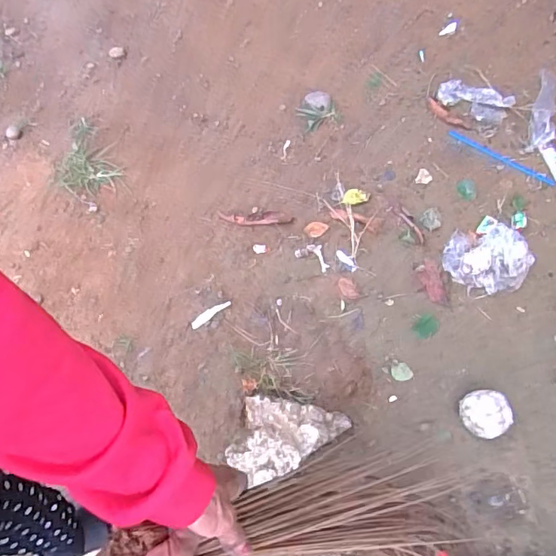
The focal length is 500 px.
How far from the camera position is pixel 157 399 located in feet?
1.230

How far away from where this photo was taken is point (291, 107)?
124.0cm

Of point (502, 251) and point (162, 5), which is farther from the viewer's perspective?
point (162, 5)

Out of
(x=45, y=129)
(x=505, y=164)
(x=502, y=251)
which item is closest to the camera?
(x=502, y=251)

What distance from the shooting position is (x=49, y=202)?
1171 mm

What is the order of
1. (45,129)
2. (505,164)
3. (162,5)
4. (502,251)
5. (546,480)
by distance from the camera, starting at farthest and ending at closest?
(162,5), (45,129), (505,164), (502,251), (546,480)

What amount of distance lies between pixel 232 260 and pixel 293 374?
0.279m

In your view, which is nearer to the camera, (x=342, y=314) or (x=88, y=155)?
(x=342, y=314)

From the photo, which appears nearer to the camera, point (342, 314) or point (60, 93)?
point (342, 314)

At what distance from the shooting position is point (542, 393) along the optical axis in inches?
36.03

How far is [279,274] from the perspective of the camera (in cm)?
106.2

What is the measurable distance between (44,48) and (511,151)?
123.6 centimetres

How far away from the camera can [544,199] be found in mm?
1069

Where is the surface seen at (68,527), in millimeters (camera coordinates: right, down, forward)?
(-303, 363, 770)

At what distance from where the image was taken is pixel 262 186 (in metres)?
1.144

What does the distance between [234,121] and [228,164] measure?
122mm

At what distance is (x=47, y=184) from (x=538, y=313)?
43.52 inches

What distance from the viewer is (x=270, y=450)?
84.4 cm

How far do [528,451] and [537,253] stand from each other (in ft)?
1.309

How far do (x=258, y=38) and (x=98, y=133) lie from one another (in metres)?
0.484

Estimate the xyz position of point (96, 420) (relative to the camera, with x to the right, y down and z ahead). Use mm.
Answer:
(-111, 88, 323)

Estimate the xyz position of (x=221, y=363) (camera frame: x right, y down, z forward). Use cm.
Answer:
(-10.9, 16.6, 99.7)

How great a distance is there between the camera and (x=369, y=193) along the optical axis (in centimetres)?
110.9
